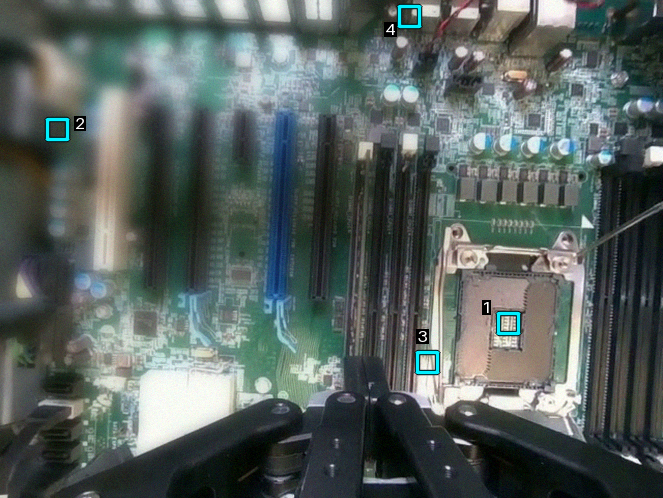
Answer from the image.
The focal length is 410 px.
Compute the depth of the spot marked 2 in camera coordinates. Approximately 0.203 meters
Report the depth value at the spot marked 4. Approximately 0.193 meters
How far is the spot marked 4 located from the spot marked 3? Approximately 0.169 meters
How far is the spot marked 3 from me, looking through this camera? Approximately 0.205 meters
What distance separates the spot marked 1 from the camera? Approximately 0.205 meters
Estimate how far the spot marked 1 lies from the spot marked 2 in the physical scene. Approximately 0.247 meters
